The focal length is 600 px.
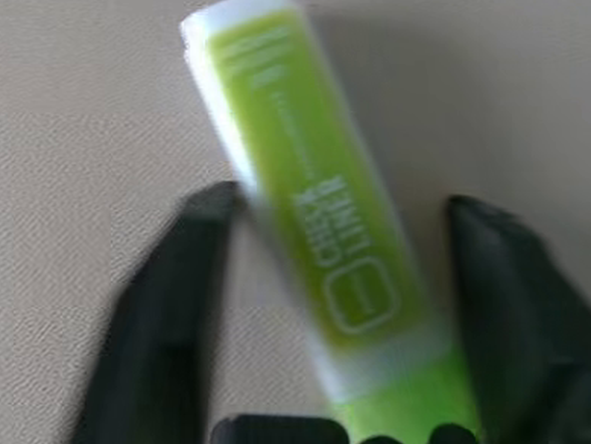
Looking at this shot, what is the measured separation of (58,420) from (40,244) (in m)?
0.037

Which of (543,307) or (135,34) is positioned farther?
(135,34)

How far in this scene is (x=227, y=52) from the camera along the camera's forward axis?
11.4 cm

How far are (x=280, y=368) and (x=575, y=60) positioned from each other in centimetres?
9.6

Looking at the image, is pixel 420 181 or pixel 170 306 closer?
pixel 170 306

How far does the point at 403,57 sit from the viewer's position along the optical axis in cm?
13.4

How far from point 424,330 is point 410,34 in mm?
69

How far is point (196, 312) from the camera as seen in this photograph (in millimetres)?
80

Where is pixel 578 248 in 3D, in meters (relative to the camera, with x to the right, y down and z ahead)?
(0.062, 0.006, 0.130)

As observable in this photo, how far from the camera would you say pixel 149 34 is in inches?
5.21

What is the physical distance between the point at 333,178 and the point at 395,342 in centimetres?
3.1

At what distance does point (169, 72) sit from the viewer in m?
0.132

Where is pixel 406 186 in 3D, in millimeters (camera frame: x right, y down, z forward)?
(24, -8, 132)

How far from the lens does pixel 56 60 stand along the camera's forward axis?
13.2cm

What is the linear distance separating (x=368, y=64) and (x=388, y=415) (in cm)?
7.5

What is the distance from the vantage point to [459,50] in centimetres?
13.4

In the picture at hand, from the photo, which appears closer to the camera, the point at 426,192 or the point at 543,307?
the point at 543,307

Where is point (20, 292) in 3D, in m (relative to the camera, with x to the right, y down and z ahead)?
(-0.059, 0.015, 0.129)

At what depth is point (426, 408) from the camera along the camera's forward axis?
0.344ft

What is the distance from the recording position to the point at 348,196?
0.348 feet

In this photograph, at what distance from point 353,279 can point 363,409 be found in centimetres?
2.3
